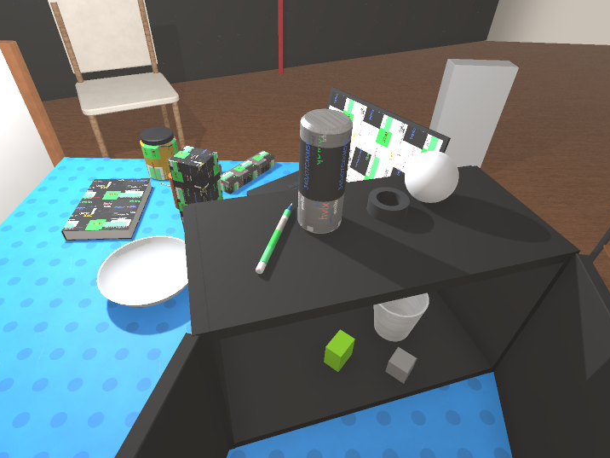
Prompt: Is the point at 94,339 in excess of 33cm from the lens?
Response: Yes.

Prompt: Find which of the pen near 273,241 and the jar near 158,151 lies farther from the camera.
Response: jar

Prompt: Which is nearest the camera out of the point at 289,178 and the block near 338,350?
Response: block near 338,350

